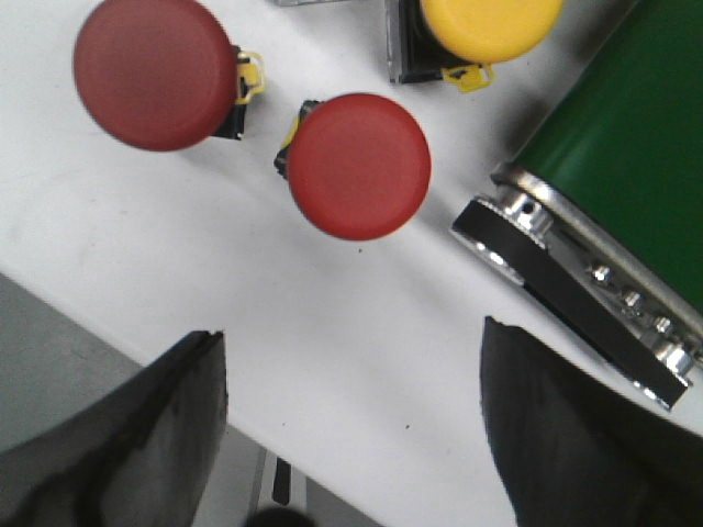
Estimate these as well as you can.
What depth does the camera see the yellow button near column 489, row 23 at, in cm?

That's 14.0 cm.

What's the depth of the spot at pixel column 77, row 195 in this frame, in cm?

The depth is 20.5 cm.

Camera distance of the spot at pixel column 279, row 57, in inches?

8.1 in from the camera.

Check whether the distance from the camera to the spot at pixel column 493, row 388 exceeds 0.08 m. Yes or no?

Yes

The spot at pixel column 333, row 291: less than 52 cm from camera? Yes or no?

Yes

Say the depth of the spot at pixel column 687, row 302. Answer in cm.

16.5 cm from the camera.

